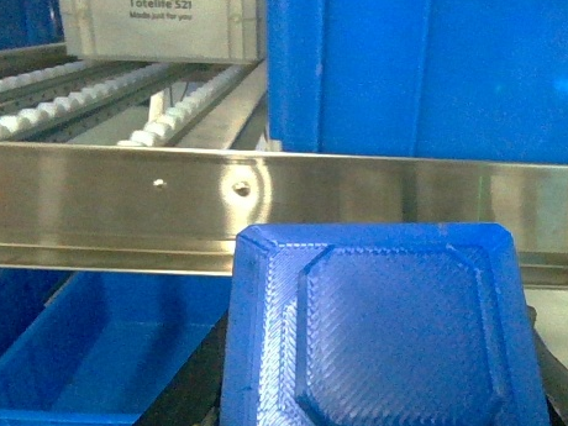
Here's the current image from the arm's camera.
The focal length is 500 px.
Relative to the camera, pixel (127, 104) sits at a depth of 79.6 centimeters.
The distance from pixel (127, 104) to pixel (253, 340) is 78.8 centimeters.
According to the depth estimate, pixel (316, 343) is 6.3 centimeters from the camera.
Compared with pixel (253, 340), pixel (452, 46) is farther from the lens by 23.7 centimeters.
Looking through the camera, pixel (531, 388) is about 6.5 centimeters away.
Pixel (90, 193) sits 36.4 centimeters from the camera.
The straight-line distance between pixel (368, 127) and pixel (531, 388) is 28.2 centimeters.
